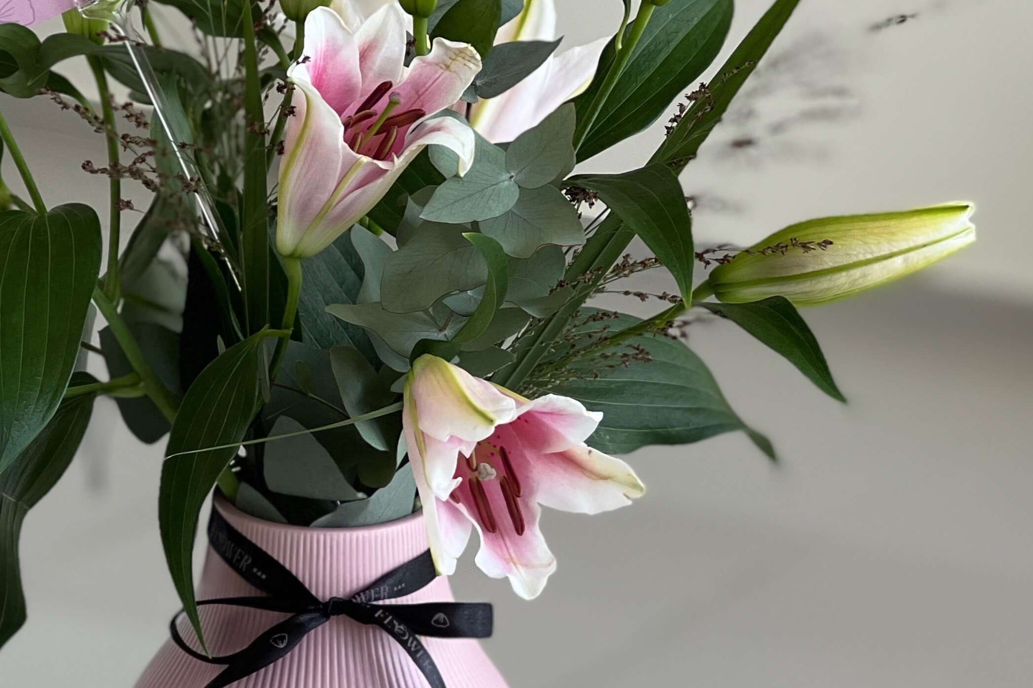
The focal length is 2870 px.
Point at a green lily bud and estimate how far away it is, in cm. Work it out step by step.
Position in the image: (842, 254)
Opposite edges: (707, 284), (971, 225)
Span in the image = sqrt((971 - 707)^2 + (284 - 225)^2) = 271 px
Real span: about 10.8 cm
Distance = focal length * real span / span in the image = 2870 * 10.8 / 271 = 114.4 cm
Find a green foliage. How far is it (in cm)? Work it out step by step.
Position in the image: (207, 452)
Opposite edges: (195, 633), (251, 335)
Span in the image = sqrt((251 - 195)^2 + (633 - 335)^2) = 303 px
Real span: about 12.0 cm
Distance = focal length * real span / span in the image = 2870 * 12.0 / 303 = 113.7 cm
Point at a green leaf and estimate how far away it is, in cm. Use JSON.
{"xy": [786, 5], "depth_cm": 110.7}
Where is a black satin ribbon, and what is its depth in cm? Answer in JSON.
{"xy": [311, 619], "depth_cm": 122.2}
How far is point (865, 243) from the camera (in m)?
1.15
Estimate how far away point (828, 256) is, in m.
1.15
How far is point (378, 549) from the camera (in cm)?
123.6
